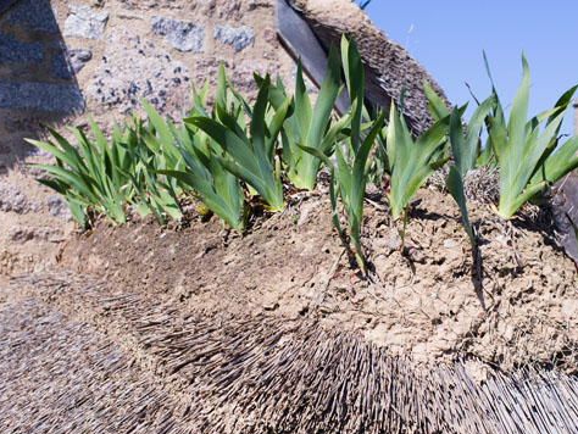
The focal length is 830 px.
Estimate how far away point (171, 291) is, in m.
1.939
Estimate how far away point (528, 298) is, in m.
1.760
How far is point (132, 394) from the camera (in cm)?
178.9
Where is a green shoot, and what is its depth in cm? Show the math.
Position in the image: (531, 149)
Edge pixels: (510, 217), (526, 60)
Size in pixels = √((526 - 510)² + (217 - 60)²) = 158 px
Real size ≈ 34.0 cm
Distance from the camera = focal length × real size / size in pixels = 830 × 34.0 / 158 = 178.6 cm
